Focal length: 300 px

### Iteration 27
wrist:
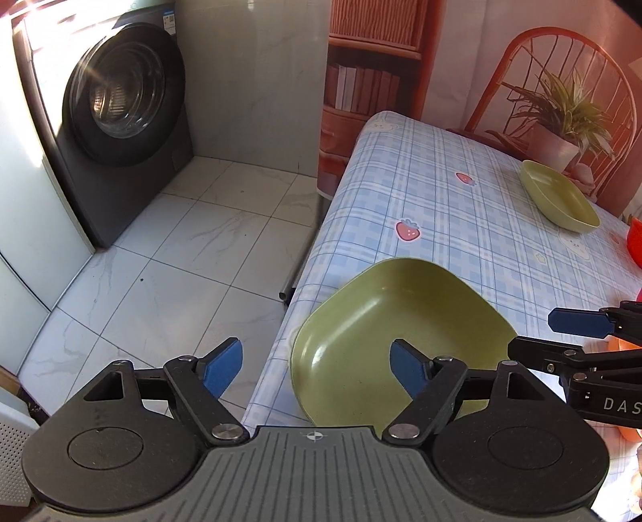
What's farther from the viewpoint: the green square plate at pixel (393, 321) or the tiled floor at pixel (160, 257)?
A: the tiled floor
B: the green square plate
A

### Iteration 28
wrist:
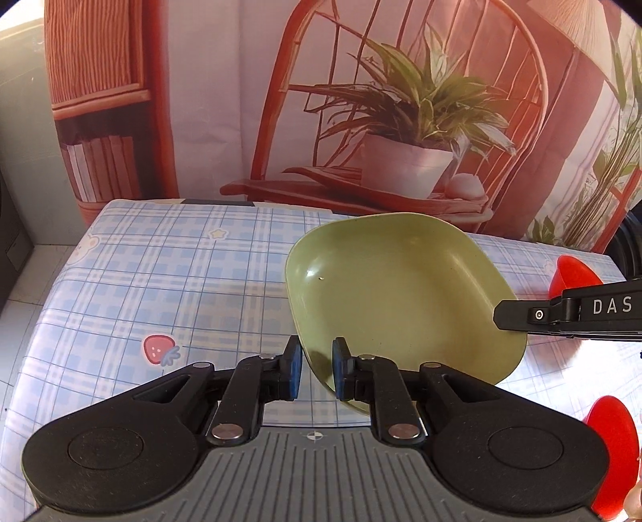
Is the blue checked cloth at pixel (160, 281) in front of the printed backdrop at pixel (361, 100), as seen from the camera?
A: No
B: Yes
B
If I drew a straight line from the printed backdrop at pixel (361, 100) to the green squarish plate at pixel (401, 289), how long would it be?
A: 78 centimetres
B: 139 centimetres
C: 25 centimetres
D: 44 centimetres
C

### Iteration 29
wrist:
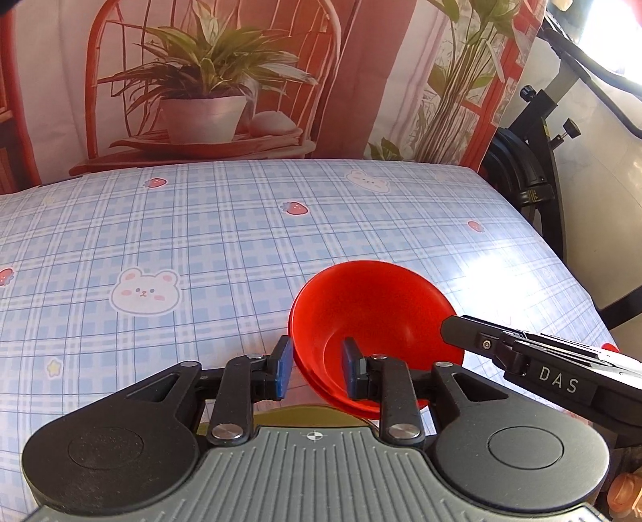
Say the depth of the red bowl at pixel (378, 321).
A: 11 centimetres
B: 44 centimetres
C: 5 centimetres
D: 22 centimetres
D
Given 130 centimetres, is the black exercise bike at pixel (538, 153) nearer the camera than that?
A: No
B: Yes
B
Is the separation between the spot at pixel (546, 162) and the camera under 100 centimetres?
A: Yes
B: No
A
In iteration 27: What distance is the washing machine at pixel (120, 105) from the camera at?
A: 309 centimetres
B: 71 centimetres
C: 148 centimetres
B
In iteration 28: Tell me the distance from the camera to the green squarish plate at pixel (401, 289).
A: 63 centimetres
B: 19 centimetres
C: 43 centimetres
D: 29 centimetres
B
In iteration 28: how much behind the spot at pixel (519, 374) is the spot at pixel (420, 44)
5 centimetres
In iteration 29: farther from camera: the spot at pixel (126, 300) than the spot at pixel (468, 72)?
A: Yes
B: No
B
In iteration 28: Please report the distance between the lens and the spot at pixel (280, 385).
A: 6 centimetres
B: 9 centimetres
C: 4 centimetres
B
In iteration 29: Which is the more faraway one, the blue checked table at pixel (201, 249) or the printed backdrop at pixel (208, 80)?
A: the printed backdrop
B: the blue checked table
A
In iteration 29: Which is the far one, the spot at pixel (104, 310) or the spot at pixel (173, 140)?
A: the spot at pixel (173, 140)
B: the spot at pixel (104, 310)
A
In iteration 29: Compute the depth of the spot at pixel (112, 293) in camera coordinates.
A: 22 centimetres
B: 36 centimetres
A
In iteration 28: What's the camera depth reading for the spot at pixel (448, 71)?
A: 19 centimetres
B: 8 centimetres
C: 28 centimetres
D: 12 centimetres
C
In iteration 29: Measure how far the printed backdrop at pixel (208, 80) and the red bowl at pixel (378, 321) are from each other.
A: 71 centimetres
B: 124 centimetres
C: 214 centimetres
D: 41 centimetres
D
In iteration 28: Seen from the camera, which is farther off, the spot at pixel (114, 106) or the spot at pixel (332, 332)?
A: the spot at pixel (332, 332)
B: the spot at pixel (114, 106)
B
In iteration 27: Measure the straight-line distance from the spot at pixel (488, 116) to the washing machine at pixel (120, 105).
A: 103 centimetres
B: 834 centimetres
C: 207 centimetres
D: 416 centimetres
A
